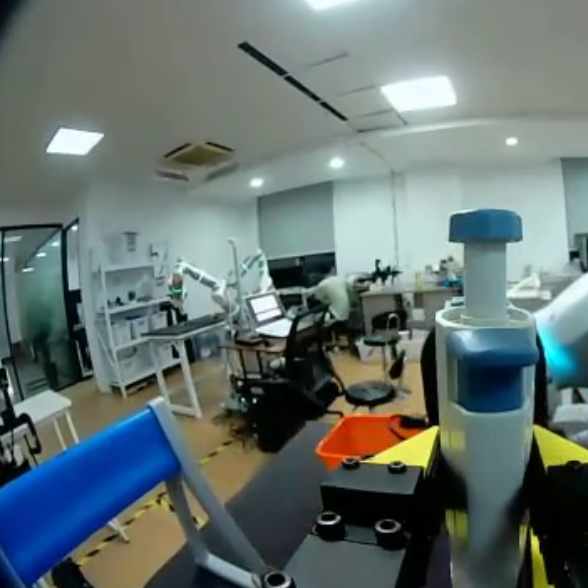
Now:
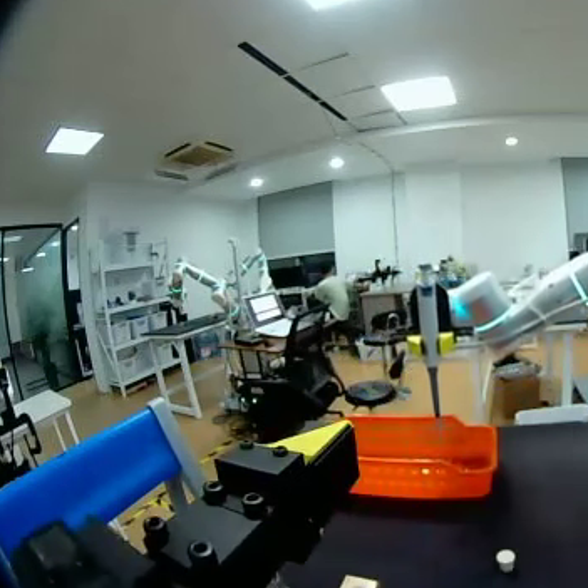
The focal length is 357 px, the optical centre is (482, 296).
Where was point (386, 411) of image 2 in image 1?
[385, 410]
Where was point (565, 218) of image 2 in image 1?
[565, 218]
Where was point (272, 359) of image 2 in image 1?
[272, 359]
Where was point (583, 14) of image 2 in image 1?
[583, 14]
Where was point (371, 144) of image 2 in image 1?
[371, 145]
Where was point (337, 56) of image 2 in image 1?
[337, 56]
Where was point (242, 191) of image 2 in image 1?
[242, 192]
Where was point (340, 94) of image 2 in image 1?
[341, 94]
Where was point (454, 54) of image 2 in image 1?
[454, 54]
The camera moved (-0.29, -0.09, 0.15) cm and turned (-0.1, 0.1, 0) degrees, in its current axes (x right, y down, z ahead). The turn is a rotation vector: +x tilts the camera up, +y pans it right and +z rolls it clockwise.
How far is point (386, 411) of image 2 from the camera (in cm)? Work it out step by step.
Match in image 1: (385, 410)
Lens distortion: too large to triangulate
Depth ≈ 257.4 cm
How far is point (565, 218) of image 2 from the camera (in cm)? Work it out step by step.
Match in image 1: (565, 218)
Lens distortion: small
With the camera's turn undone = (565, 218) rotated by (0.1, -0.1, 0) degrees = (564, 217)
Shift in x = 564 - 565 = -1 px, too small to triangulate
Depth ≈ 517.3 cm
